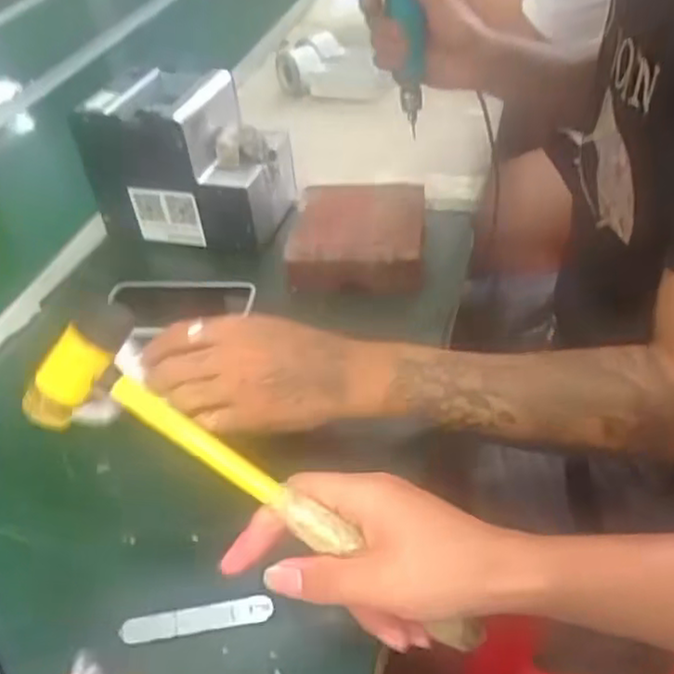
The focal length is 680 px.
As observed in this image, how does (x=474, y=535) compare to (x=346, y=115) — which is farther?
(x=346, y=115)

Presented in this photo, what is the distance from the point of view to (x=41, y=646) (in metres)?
0.417

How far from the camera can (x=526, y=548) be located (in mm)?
348

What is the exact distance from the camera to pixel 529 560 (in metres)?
0.343

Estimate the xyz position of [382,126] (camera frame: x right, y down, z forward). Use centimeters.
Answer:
(7.1, -31.9, 108.1)

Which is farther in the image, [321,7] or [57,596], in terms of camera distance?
[321,7]

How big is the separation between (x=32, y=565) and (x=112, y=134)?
43.1cm

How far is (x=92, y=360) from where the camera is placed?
1.045ft

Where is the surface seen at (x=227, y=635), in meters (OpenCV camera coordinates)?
(-0.068, 0.186, 0.413)

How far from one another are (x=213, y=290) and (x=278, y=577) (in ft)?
1.374

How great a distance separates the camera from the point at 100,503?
1.663 ft

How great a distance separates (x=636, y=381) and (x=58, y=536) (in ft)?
1.372

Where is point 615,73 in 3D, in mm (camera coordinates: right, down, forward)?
(215, -201, 543)

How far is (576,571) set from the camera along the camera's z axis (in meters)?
0.349

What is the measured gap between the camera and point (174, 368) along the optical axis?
1.586ft

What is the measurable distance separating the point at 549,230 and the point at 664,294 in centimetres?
97.4

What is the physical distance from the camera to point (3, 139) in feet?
5.200

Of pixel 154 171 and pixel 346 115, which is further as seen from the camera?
pixel 346 115

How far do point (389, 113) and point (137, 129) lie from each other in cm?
48.9

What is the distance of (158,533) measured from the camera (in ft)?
1.577

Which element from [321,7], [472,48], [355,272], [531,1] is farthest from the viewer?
[321,7]

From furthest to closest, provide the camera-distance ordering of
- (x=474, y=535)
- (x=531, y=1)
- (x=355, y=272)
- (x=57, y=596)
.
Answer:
(x=531, y=1)
(x=355, y=272)
(x=57, y=596)
(x=474, y=535)

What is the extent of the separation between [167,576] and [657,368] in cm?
35.8
